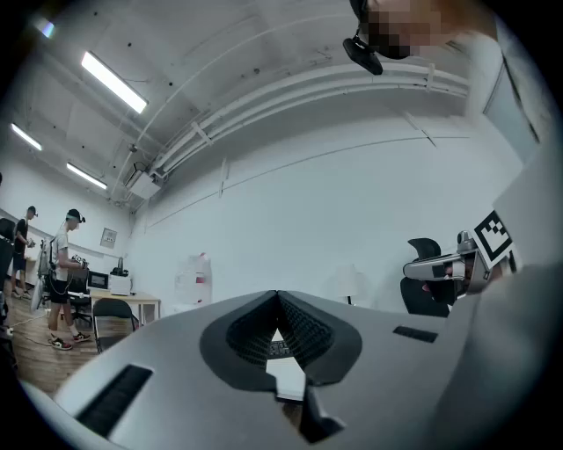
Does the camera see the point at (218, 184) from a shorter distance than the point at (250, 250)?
No.

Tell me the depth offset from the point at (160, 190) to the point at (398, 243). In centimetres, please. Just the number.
-207.4

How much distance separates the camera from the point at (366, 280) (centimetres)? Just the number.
74.5

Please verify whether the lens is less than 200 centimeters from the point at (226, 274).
Yes.

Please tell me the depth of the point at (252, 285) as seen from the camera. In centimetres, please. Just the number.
103.0

